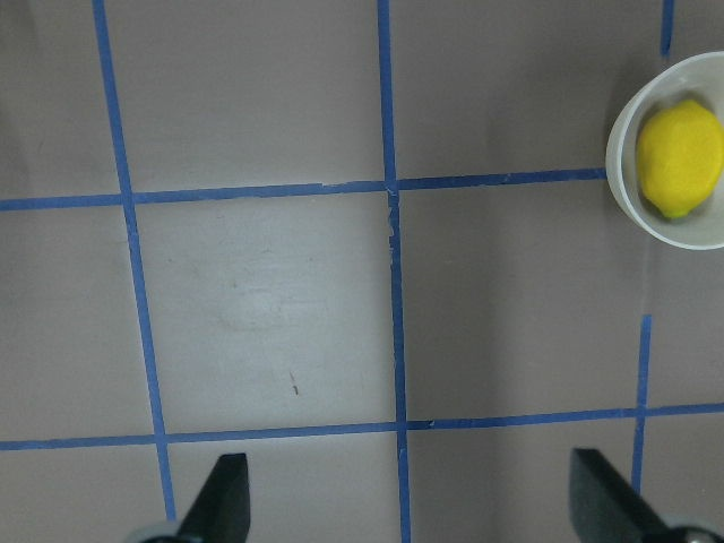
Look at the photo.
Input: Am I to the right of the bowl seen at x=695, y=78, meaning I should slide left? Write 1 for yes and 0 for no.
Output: 0
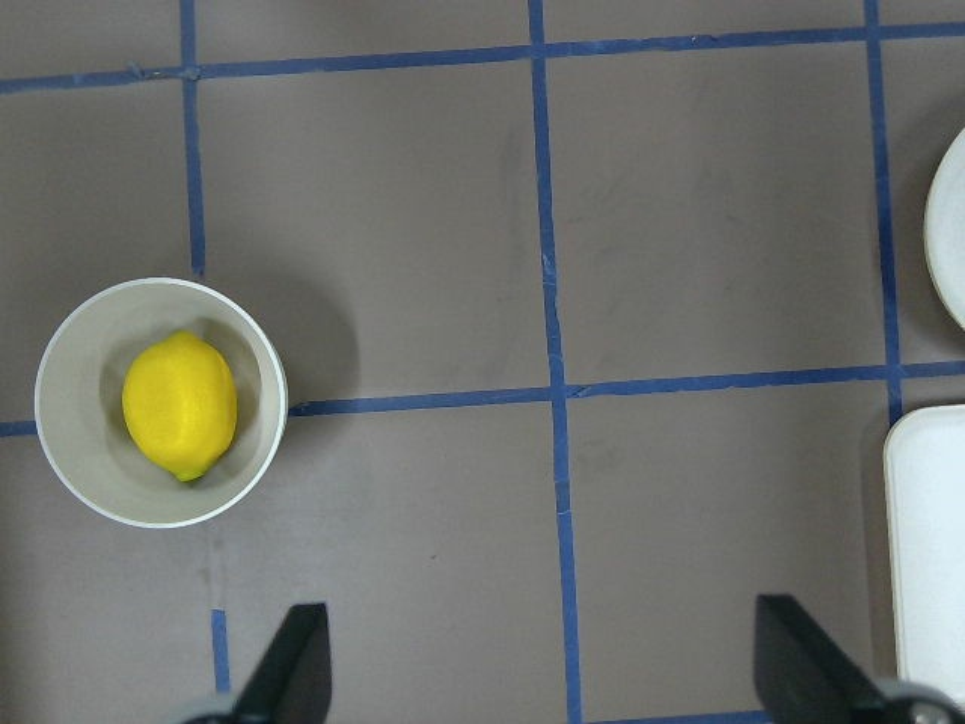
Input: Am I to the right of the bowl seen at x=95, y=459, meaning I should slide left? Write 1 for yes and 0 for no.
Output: 1
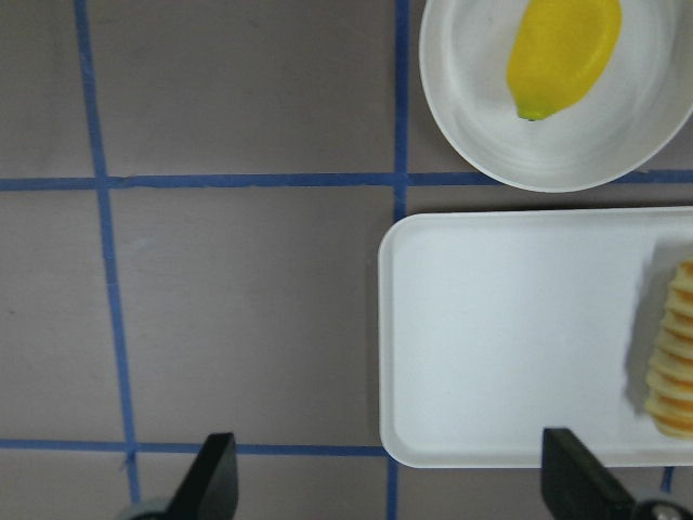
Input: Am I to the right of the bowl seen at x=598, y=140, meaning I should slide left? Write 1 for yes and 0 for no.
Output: 0
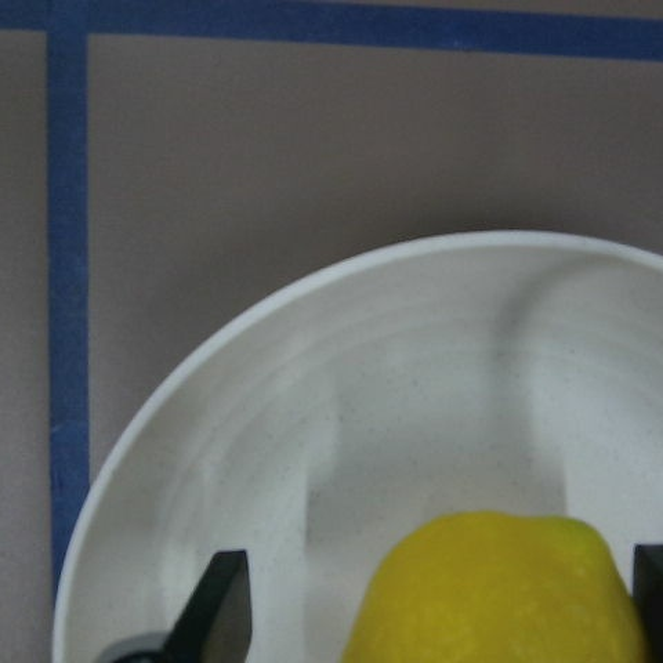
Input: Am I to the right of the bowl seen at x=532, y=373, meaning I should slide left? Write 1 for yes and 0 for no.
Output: 0
